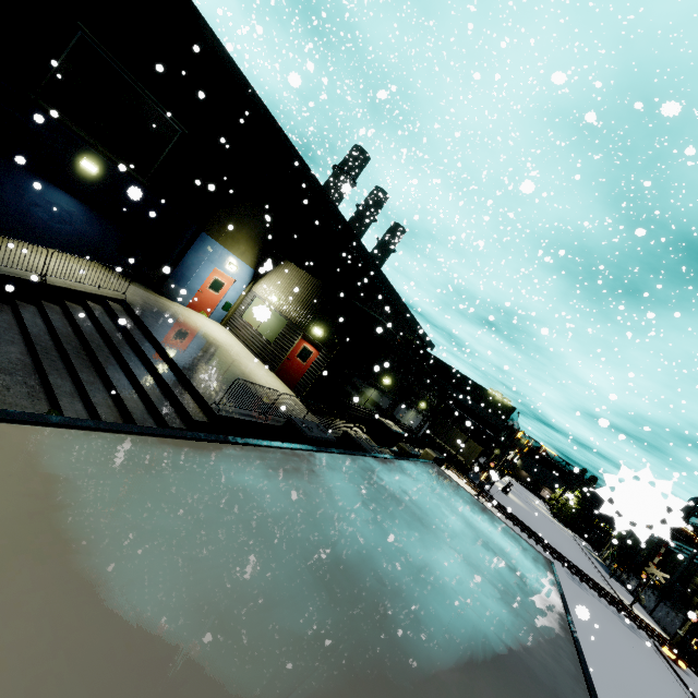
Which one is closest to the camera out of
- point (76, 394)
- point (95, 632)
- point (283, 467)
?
point (95, 632)

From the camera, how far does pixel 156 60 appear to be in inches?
477

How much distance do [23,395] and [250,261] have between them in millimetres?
12777

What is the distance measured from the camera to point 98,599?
1.01 meters

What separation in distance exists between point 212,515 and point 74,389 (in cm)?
866

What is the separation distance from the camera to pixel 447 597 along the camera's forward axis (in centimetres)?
244

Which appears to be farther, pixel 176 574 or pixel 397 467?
pixel 397 467

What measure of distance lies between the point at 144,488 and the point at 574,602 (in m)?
31.7

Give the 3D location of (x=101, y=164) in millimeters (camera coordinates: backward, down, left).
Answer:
(-12539, -6642, 8875)

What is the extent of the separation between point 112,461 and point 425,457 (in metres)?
26.7

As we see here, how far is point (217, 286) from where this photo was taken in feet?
59.7

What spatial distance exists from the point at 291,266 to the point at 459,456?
3415cm

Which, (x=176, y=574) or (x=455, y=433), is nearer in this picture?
(x=176, y=574)

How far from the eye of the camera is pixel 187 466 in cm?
183

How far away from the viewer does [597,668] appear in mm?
15422

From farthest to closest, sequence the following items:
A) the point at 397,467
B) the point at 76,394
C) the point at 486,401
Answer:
the point at 486,401, the point at 76,394, the point at 397,467

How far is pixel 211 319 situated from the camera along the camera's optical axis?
18812mm

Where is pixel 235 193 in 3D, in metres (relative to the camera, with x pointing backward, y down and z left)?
(-15.94, -7.10, 5.20)

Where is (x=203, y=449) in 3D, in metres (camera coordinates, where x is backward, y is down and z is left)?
(-2.07, 0.60, 0.86)

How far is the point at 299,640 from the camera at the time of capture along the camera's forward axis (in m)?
1.33

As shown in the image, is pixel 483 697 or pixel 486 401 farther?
pixel 486 401

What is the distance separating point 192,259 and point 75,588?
17183mm

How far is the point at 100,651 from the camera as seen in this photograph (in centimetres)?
90
